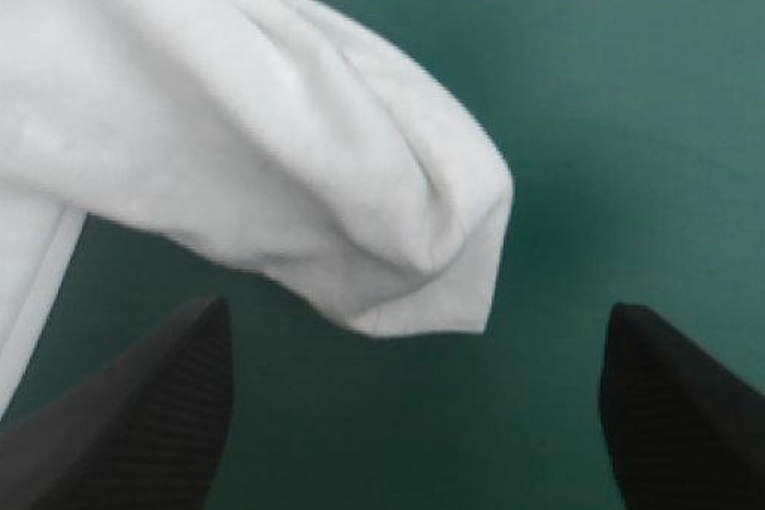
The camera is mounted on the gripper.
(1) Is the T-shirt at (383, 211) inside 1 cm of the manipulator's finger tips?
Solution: No.
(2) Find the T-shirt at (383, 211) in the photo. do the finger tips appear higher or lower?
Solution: Lower.
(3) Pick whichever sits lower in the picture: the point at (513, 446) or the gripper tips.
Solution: The point at (513, 446).
